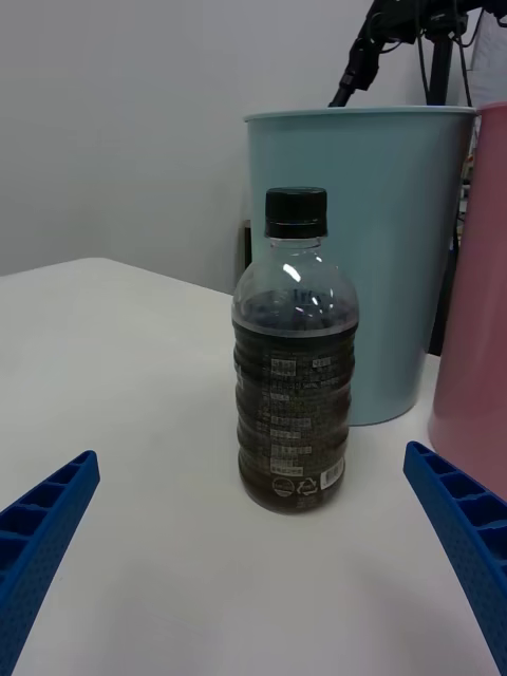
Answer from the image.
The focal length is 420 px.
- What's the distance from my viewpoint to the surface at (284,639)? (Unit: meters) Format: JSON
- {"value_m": 0.186}
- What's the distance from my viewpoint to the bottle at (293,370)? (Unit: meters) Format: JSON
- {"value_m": 0.206}
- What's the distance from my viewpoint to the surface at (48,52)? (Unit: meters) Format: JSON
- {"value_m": 1.121}
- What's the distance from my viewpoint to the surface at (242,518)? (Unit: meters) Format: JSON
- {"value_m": 0.248}
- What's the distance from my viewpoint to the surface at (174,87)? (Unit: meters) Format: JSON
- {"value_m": 1.437}
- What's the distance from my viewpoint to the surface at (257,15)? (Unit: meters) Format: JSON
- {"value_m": 1.606}
